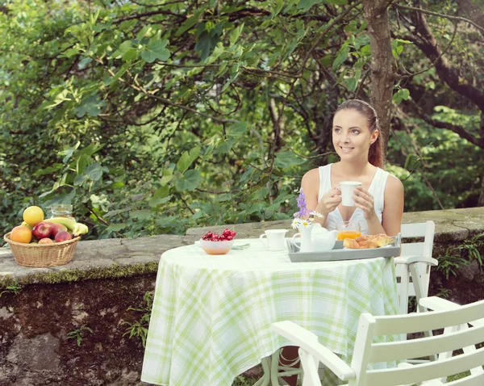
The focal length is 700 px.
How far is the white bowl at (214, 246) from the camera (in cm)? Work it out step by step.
Edge pixels: (199, 242), (233, 243)
True span: about 13.4 cm
Span in pixels = sqrt((233 - 199)^2 + (243 - 242)^2) = 34 px
Depth = focal length * true span / span in pixels = 700 * 13.4 / 34 = 275.9 cm
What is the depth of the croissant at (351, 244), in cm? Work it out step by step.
Edge pixels: (343, 243), (359, 244)
True span: about 6.1 cm
Span in pixels = sqrt((359 - 343)^2 + (244 - 243)^2) = 16 px
Depth = focal length * true span / span in pixels = 700 * 6.1 / 16 = 266.9 cm
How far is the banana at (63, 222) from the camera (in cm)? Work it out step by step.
Edge pixels: (43, 220), (73, 232)
True span: about 16.2 cm
Span in pixels = sqrt((73 - 43)^2 + (232 - 220)^2) = 32 px
Depth = focal length * true span / span in pixels = 700 * 16.2 / 32 = 354.4 cm
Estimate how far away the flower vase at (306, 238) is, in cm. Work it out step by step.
Edge pixels: (305, 224), (305, 252)
True span: about 10.5 cm
Span in pixels = 252 - 224 = 28 px
Depth = focal length * true span / span in pixels = 700 * 10.5 / 28 = 262.5 cm
